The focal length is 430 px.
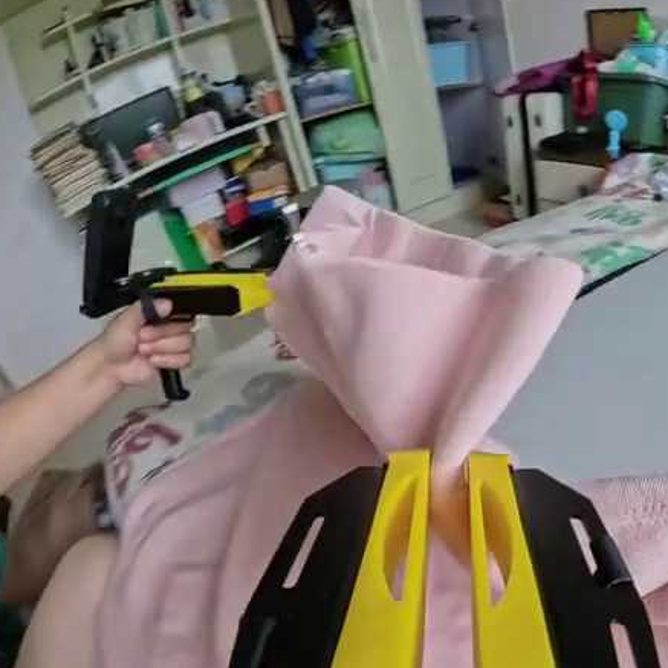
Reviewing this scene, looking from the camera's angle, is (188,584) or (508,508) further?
(188,584)

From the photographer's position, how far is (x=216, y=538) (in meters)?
0.49

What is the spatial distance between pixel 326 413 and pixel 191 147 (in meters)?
2.31

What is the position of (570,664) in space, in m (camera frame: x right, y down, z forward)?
(0.035, 0.050, 0.046)

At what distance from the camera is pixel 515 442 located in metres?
0.46

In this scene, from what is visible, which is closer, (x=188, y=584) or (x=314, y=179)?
(x=188, y=584)

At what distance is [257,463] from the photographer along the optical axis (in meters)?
0.58

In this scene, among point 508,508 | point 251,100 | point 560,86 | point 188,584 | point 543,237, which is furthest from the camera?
point 251,100

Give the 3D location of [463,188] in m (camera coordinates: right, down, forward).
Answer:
(0.935, -1.155, 3.222)

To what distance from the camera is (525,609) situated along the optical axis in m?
0.06

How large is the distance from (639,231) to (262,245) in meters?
2.56

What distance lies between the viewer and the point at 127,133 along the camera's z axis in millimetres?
2473

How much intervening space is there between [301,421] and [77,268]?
9.102ft

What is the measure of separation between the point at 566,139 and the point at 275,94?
1.65 metres

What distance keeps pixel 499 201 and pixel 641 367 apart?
2.62 metres

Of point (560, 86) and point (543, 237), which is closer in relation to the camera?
point (543, 237)

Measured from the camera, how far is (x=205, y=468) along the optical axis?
614mm

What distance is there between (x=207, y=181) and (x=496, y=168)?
83.39 inches

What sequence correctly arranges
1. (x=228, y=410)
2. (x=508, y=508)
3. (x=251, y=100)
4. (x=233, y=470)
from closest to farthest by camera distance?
(x=508, y=508), (x=233, y=470), (x=228, y=410), (x=251, y=100)

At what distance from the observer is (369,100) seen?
270.8cm

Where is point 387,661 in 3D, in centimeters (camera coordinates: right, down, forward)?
(0.6, 5.1, 5.5)

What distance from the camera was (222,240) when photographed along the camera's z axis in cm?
308.9

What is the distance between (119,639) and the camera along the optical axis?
1.359ft
